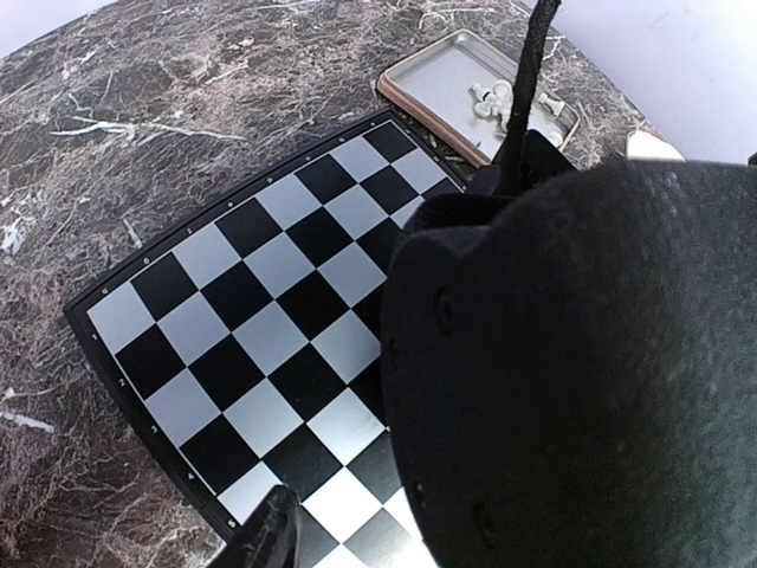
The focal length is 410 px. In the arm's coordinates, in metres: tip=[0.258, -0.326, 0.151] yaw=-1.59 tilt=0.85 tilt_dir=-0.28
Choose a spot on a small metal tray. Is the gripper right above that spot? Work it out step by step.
Small metal tray: pixel (429, 83)
Spot straight below the gripper: (377, 501)
Error right in the picture ≈ 0.097 m
Error up in the picture ≈ 0.326 m
Picture right, in the arm's axes = (cos(yaw), sin(yaw)) = (cos(-1.59), sin(-1.59)) = (-0.019, -1.000)
Picture up, in the arm's axes = (-sin(yaw), cos(yaw)) = (1.000, -0.019)
Move = error right · picture right + error up · picture up = 0.097 · (-0.019, -1.000) + 0.326 · (1.000, -0.019) = (0.324, -0.103) m
Target = tip + move = (0.258, -0.326) + (0.324, -0.103) = (0.582, -0.429) m
Distance to move = √(0.324² + (-0.103)²) = 0.340 m
Lined up (within 0.02 m)? 0.340 ≥ 0.02, so no
